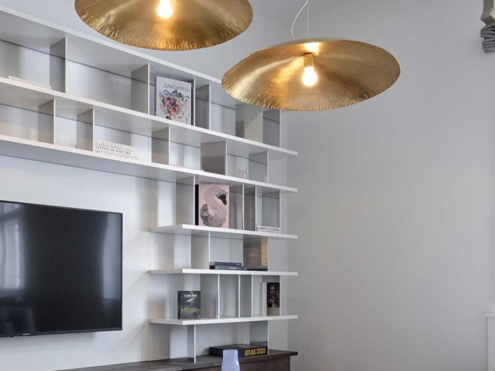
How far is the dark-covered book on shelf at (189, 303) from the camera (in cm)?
436.3
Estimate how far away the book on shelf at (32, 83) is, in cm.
345.7
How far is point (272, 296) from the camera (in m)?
5.004
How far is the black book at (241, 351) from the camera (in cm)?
458.2
